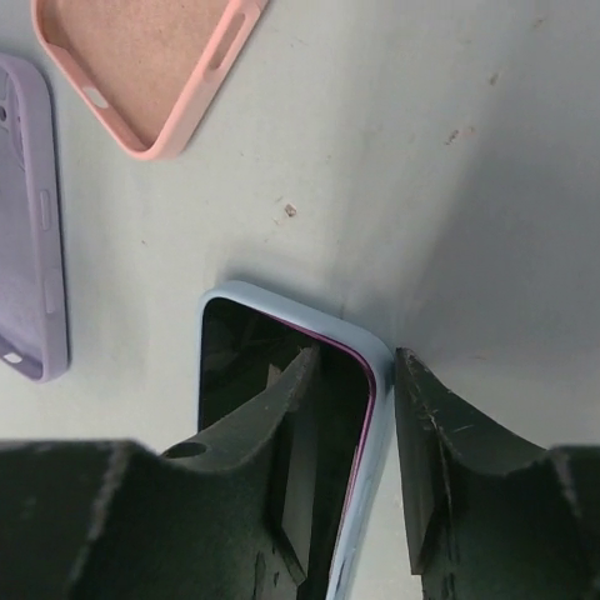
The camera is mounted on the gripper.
What's the spacing between the jaw tips and the lilac phone case at pixel (8, 206)? No need to be exact. Tell me briefly.
=> Something like 20 centimeters.
To center the gripper on the pink case at pixel (149, 63), go left or right? Tell me briefly.
=> My answer: left.
From the tips of the fingers, how far forward along the approach axis is the pink case at pixel (149, 63)? No need to be exact. Tell me briefly.
=> Around 8 centimeters to go.
